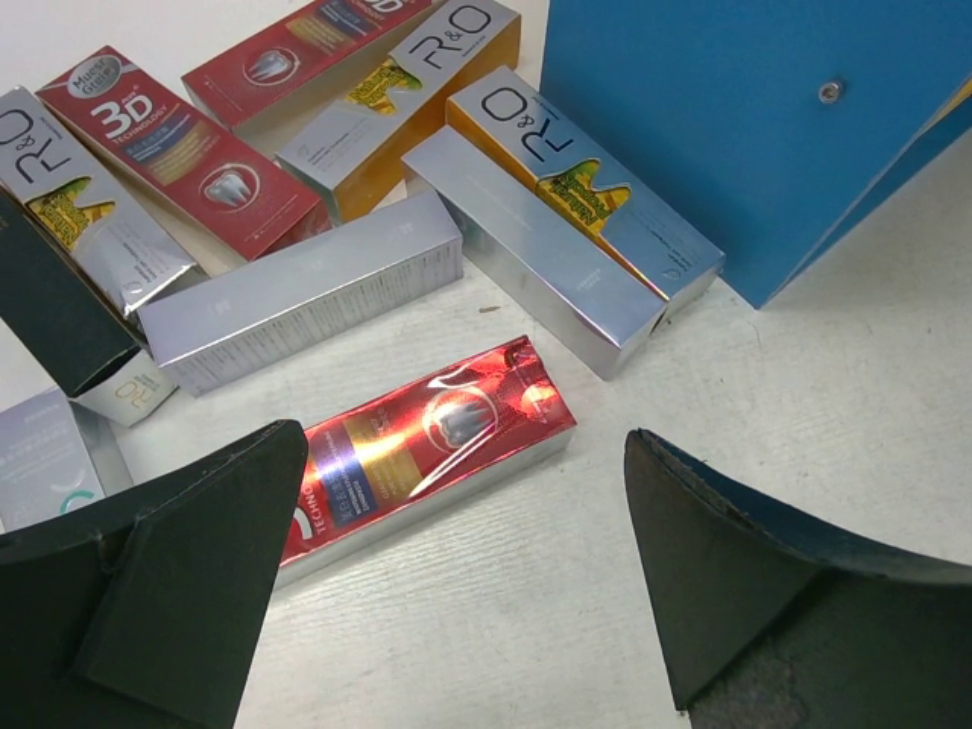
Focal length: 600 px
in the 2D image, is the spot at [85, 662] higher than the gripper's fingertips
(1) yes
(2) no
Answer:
(2)
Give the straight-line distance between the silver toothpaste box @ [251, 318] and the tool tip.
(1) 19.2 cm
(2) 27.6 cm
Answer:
(1)
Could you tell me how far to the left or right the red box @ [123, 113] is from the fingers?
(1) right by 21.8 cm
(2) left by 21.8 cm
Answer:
(2)
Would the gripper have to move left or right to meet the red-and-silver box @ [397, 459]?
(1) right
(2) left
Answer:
(2)
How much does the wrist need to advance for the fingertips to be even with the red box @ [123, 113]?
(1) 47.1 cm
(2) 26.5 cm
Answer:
(2)
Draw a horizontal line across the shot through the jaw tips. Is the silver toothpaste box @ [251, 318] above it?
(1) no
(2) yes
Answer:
(2)
